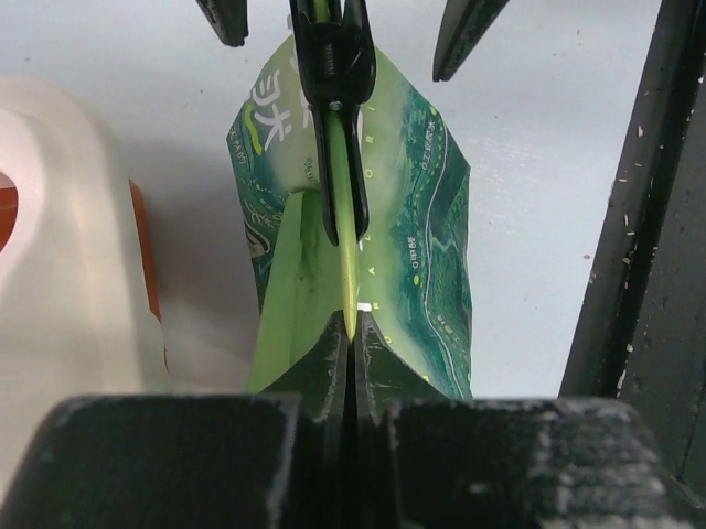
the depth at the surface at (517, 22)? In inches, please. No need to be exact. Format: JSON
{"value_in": 13}
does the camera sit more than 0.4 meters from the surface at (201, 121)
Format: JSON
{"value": false}
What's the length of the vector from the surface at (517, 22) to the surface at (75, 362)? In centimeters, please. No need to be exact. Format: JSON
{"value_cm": 38}
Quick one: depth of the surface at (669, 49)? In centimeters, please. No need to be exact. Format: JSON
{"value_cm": 34}
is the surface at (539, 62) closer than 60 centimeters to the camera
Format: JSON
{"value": true}
